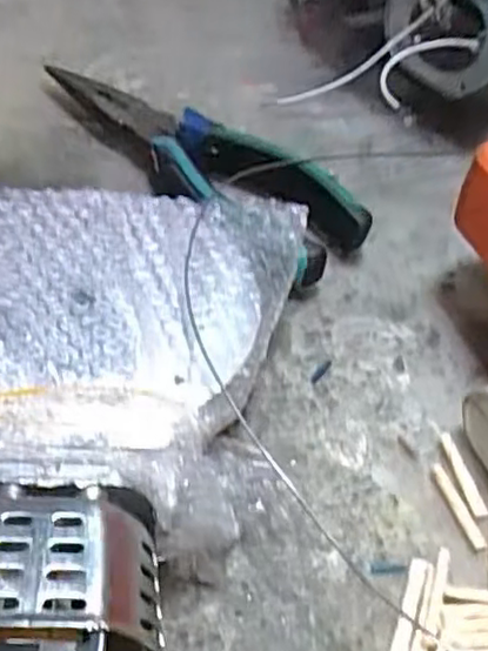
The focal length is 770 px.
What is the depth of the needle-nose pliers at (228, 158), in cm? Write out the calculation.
Opposite edges: (44, 64), (324, 266)
Actual size across the line of sight ≈ 14.0 cm
Size in pixels = √((324 − 44)² + (266 − 64)²) = 345 px
Depth = focal length × actual size ÷ size in pixels = 770 × 14.0 ÷ 345 = 31.2 cm
